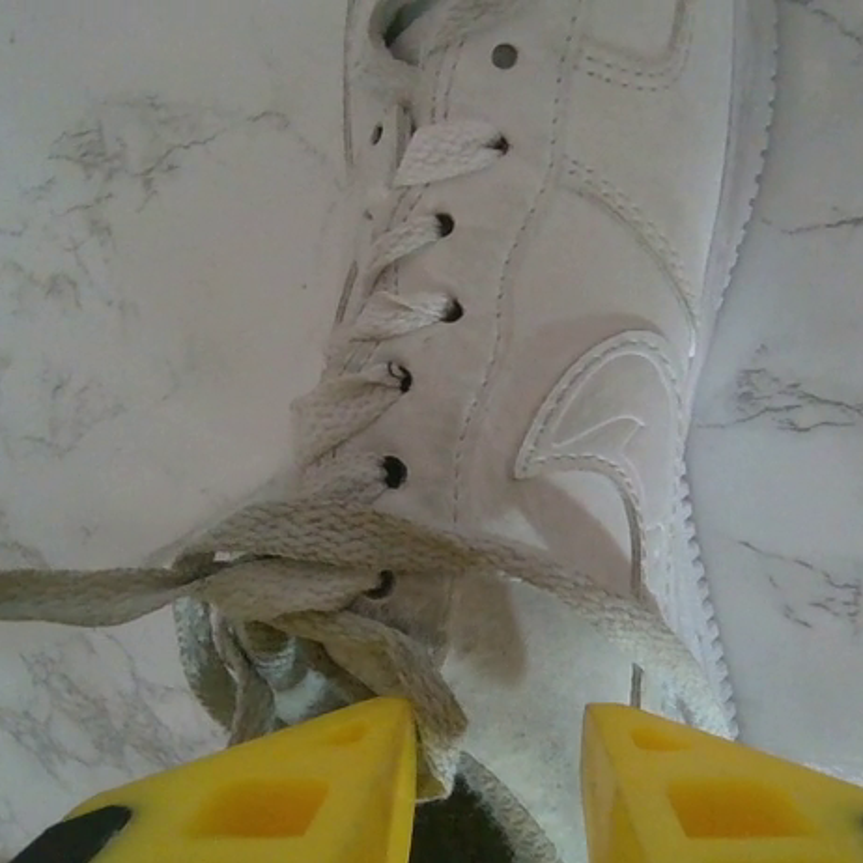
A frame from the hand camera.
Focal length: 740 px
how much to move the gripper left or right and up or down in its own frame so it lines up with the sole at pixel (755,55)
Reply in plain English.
The in-plane displacement from the gripper axis to the sole at pixel (755,55) amounts to 4.8cm to the right and 8.3cm up.
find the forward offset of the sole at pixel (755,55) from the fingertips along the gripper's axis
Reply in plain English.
Ignoring sideways offset, the sole at pixel (755,55) is ahead of the fingertips along the approach axis by 9.1cm.
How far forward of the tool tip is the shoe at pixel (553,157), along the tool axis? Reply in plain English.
In the pointing direction, the distance still to close between the jaws and the shoe at pixel (553,157) is 4.6cm.
